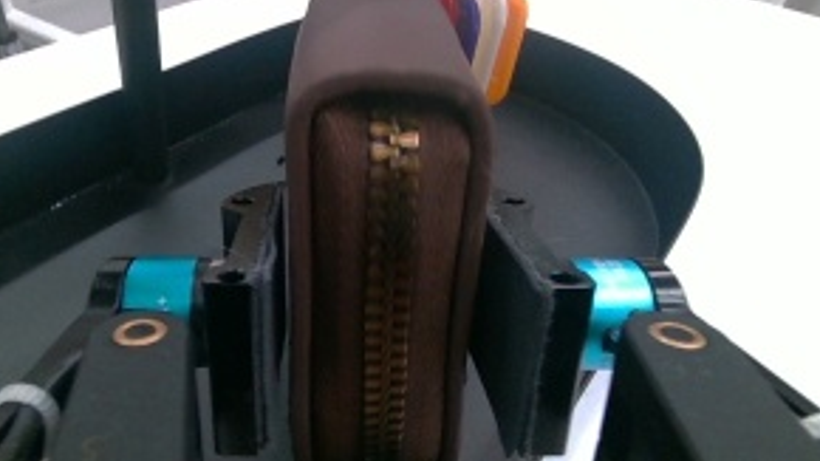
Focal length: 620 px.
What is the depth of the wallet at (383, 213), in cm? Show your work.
Actual size ≈ 2.6 cm
Endpoints: (287, 213), (484, 213)
Size in the image = 484 - 287 = 197 px
Distance from the camera = focal length × actual size / size in the image = 620 × 2.6 / 197 = 8.2 cm
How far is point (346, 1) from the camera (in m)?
0.102
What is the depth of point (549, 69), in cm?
24.2
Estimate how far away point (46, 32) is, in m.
1.554
